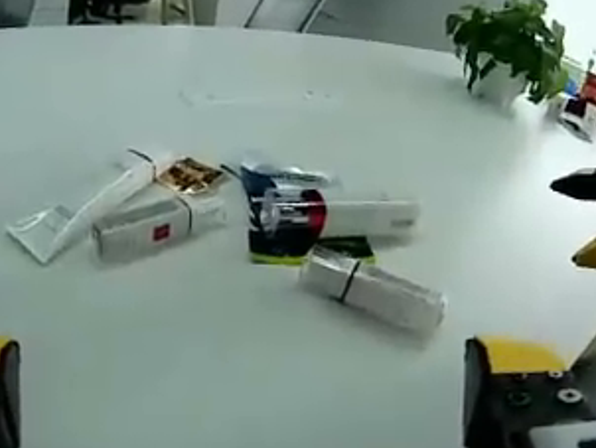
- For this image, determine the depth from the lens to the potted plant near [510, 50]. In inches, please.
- 36.4 inches
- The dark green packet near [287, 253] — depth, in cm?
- 37.4 centimetres
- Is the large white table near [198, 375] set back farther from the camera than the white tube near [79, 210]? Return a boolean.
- false
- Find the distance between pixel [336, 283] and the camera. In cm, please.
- 33.4 centimetres
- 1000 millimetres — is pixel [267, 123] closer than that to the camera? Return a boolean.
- true
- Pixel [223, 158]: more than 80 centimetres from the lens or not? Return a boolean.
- false
